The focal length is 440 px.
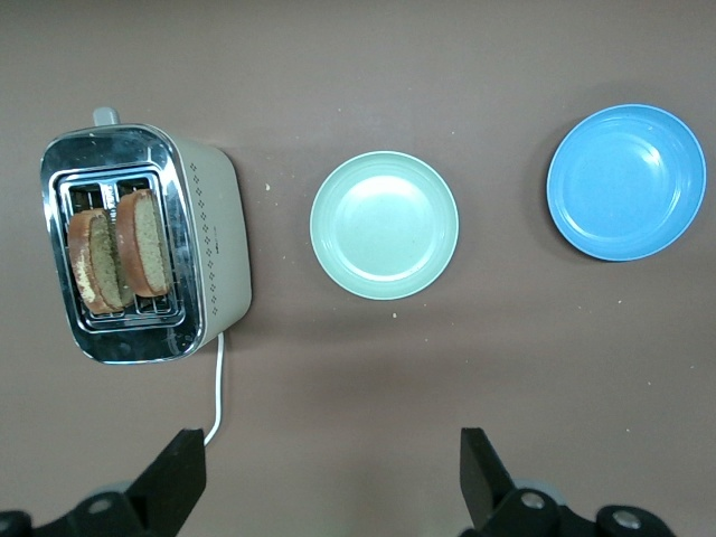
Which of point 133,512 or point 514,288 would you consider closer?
point 133,512

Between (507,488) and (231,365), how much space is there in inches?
23.34

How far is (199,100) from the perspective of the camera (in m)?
0.596

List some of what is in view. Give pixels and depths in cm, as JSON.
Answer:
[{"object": "empty blue plate", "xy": [625, 180], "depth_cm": 56.6}]

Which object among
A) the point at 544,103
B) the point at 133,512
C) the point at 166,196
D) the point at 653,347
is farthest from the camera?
the point at 653,347

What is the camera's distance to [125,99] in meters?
0.603

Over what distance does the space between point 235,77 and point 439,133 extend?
0.288m

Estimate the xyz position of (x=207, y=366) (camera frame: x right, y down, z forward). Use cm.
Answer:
(-23.4, 14.1, 65.5)

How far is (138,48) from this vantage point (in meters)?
0.591

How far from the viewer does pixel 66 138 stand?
43.4 cm

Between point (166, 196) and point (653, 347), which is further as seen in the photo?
point (653, 347)

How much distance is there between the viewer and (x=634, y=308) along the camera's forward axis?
1.963ft

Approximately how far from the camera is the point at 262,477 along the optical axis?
0.679 meters

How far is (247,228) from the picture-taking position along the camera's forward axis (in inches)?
24.35

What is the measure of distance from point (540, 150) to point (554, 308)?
8.56 inches

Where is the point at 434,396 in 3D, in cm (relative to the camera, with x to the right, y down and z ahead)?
(10.8, 18.2, 63.9)

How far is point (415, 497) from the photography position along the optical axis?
66.7 cm

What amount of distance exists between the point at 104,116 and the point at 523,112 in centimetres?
50.9
